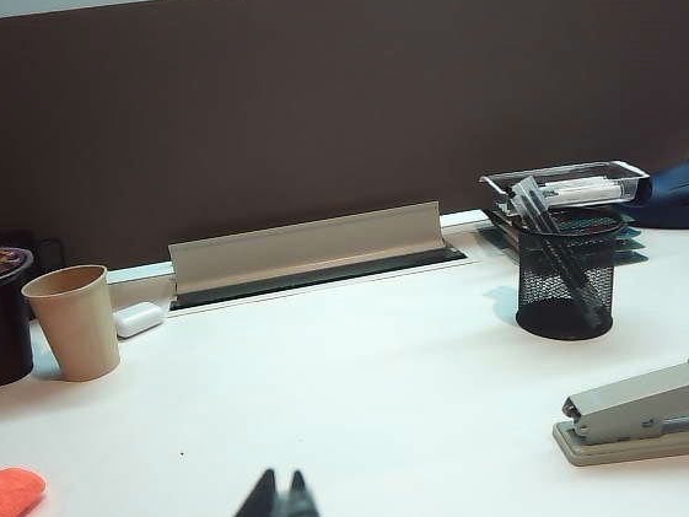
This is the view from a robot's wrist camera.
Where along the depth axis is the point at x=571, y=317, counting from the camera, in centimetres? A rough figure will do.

49

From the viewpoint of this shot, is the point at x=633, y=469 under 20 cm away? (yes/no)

no

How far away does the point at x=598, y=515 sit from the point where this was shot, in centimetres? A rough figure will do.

31

